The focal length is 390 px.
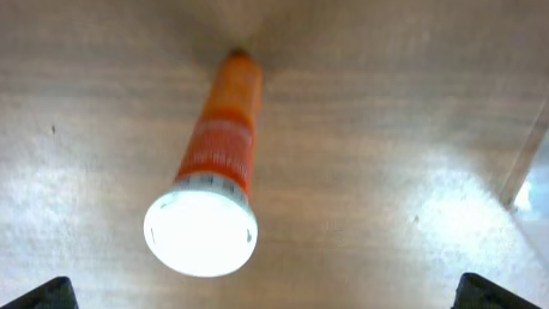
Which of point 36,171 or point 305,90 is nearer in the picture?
point 305,90

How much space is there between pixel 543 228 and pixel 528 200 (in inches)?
1.04

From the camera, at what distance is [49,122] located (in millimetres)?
253

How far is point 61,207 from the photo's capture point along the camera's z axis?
28.9 cm

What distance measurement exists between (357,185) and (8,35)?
23.8 cm

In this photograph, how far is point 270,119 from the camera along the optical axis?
0.25 metres

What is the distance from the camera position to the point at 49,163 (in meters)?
0.27

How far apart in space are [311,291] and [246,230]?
9.17 inches

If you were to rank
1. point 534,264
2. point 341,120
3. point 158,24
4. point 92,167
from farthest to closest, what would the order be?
1. point 534,264
2. point 92,167
3. point 341,120
4. point 158,24

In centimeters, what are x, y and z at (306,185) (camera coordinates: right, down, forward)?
(2.2, 2.2, 27.4)

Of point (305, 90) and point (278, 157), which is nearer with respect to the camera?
point (305, 90)

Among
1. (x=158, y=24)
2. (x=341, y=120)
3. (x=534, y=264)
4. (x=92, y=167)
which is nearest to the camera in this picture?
(x=158, y=24)

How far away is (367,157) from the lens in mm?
261

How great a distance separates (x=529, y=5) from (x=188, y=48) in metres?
0.19

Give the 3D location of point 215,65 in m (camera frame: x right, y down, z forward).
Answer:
(-0.035, -0.053, 0.233)

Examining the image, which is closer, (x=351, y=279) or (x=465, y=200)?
(x=465, y=200)

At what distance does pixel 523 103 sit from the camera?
24.0cm

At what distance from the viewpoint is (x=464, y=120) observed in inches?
9.68

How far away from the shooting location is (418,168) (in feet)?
0.87

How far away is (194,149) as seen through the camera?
5.54 inches

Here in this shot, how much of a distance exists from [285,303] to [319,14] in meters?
0.24

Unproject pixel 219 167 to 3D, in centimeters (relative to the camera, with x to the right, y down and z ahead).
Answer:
(-1.8, 0.4, 13.0)

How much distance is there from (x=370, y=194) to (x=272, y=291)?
12.6cm
